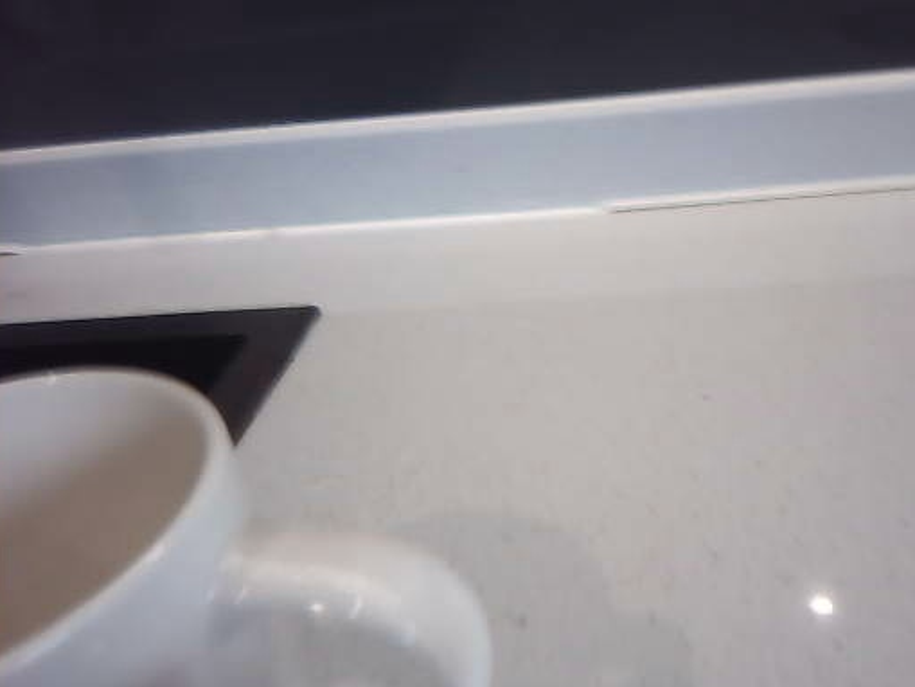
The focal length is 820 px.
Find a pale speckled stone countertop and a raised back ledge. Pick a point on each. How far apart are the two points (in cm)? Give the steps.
Pale speckled stone countertop: pixel (791, 468), depth: about 26.3 cm
Raised back ledge: pixel (703, 135), depth: about 43.9 cm
Difference across the image: about 17.0 cm
Depth difference = 43.9 - 26.3 = 17.6 cm
Total distance = sqrt(difference across the image^2 + depth difference^2) = sqrt(17.0^2 + 17.6^2) = 24.5 cm
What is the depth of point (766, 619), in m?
0.213
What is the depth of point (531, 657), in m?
0.210
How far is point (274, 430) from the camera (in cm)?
30.8
